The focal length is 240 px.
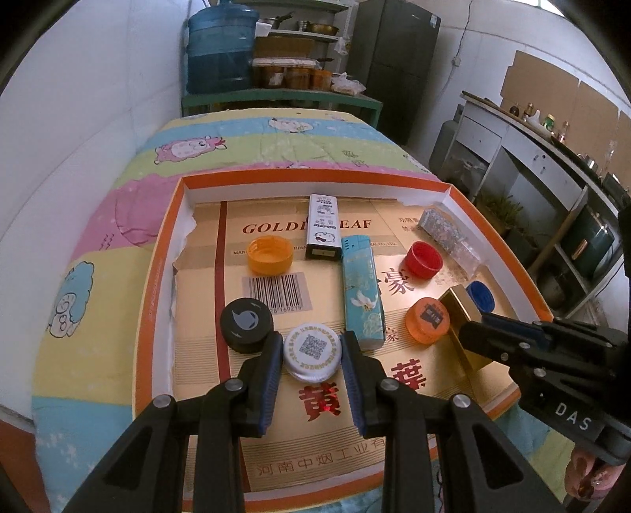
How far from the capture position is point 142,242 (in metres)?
0.167

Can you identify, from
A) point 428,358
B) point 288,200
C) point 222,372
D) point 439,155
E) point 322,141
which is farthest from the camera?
point 439,155

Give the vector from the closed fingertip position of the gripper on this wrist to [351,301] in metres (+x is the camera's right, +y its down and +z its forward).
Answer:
(0.023, -0.020, 0.008)

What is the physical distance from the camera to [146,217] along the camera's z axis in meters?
0.187

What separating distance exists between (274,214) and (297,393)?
0.146 m

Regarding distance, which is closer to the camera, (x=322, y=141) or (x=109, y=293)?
(x=109, y=293)

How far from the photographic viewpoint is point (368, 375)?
0.083 m

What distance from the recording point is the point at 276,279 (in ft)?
0.503

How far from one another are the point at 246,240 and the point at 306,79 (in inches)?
37.31

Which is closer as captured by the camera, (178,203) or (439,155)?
(178,203)

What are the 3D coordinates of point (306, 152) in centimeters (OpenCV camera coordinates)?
(-0.9, -17.5, 31.3)

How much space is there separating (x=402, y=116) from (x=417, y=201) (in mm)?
2100

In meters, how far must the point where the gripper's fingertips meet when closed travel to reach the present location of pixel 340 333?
0.018

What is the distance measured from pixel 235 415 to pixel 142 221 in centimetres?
20.4

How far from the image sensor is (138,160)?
0.272 meters

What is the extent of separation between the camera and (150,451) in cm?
4.1

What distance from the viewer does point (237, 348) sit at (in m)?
0.119

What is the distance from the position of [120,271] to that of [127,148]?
0.944ft

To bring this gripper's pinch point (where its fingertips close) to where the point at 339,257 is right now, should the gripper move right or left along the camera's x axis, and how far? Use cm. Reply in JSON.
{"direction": "right", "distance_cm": 1.9}

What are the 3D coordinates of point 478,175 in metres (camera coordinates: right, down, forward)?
(0.989, -0.596, 1.111)

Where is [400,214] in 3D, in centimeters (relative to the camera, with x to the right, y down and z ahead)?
(9.2, -6.4, 23.5)

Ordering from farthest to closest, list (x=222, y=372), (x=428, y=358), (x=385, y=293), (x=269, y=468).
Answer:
(x=385, y=293)
(x=428, y=358)
(x=222, y=372)
(x=269, y=468)

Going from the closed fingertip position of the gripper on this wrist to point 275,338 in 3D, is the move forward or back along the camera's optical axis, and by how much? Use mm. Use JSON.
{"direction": "back", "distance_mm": 19}

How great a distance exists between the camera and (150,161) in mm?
266

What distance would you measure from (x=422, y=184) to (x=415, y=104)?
2.143 metres

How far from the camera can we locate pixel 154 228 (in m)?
0.179

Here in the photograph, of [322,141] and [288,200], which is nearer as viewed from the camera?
[288,200]
